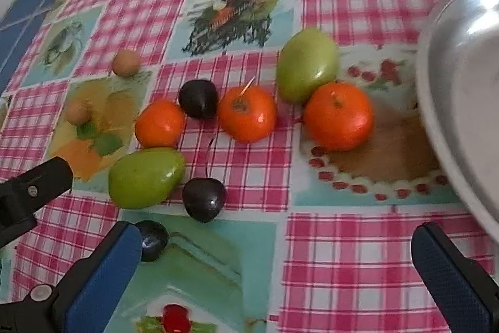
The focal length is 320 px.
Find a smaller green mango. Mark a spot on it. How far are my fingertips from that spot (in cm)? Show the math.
Where the fingertips would meet: at (276, 220), depth ≈ 12.9 cm
Smaller green mango: at (146, 179), depth ≈ 18.3 cm
Ahead = object depth − fingertip depth = 18.3 − 12.9 = 5.4 cm
Right of the fingertips ≈ -7.9 cm
Down from the fingertips ≈ -0.8 cm
Total distance = √(ahead² + right² + down²) = √(5.4² + (-7.9)² + (-0.8)²) = 9.6 cm
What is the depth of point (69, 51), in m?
0.329
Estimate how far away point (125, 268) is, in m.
0.089
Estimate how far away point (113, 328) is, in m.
0.167
